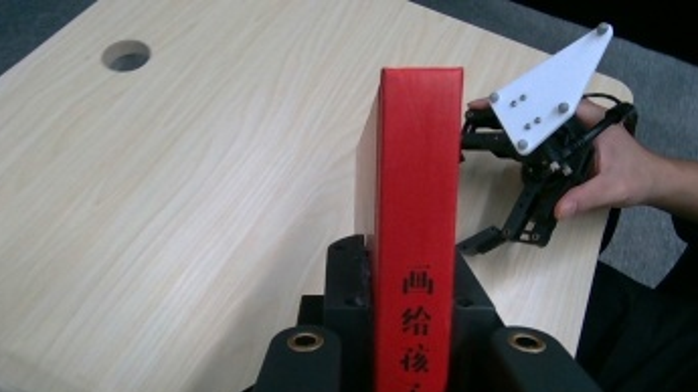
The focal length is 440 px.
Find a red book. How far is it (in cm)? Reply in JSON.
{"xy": [411, 245], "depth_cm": 6.9}
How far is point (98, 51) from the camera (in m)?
0.464
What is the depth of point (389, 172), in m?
0.067
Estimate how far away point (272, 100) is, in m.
0.450
